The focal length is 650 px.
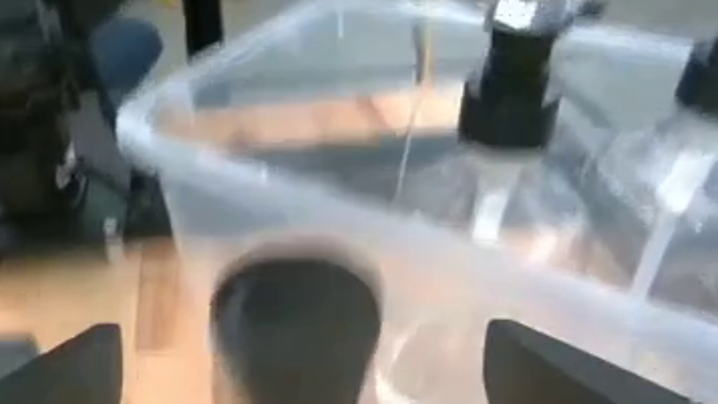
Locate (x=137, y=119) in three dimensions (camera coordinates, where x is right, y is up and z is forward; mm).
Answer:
(-86, 32, 246)

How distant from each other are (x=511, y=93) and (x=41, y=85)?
10.36 inches

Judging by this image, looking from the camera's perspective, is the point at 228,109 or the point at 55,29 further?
the point at 55,29

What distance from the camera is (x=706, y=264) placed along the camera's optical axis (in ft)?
0.880

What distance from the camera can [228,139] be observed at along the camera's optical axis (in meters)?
0.294

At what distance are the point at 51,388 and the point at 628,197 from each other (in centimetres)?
24.6

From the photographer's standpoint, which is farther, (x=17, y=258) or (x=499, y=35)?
(x=17, y=258)

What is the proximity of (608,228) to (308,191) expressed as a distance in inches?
4.73

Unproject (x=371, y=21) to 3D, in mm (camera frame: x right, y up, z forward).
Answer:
(5, 96, 360)

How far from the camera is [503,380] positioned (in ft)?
0.338

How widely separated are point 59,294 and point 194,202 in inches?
7.01

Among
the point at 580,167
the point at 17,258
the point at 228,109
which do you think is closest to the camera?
the point at 580,167

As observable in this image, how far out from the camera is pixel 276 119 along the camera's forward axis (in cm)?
32.4

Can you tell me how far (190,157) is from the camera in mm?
228

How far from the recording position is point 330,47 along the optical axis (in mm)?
360

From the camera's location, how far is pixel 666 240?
10.71 inches

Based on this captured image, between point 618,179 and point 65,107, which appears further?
point 65,107

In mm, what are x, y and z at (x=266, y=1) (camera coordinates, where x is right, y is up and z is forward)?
(-425, 902, 2947)

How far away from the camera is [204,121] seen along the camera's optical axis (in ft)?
0.919

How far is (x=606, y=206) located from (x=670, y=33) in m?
3.047

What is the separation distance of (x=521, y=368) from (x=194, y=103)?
21.2cm

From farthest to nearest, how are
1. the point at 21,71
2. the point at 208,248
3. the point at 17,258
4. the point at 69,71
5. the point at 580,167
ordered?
the point at 17,258
the point at 69,71
the point at 21,71
the point at 208,248
the point at 580,167

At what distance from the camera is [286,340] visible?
0.537ft
